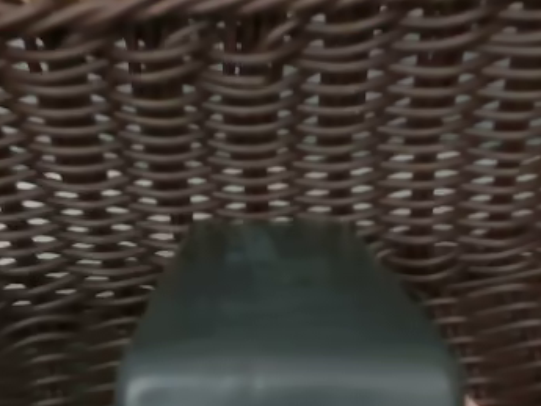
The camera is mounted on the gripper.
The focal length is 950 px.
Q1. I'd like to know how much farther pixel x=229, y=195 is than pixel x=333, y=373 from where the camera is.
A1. Depth difference is 15.1 centimeters.

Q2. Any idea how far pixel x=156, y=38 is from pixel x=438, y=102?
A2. About 7.1 centimeters, straight-line.

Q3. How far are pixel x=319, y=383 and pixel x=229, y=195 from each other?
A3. Roughly 15.3 centimeters.

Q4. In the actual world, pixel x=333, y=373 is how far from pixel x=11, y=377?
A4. It comes to 17.3 centimeters.

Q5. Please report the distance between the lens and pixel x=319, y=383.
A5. Around 9.7 centimeters.

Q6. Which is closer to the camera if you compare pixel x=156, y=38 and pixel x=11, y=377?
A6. Pixel x=156, y=38 is in front.

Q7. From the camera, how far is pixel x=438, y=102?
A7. Pixel x=438, y=102 sits about 23.4 centimeters away.

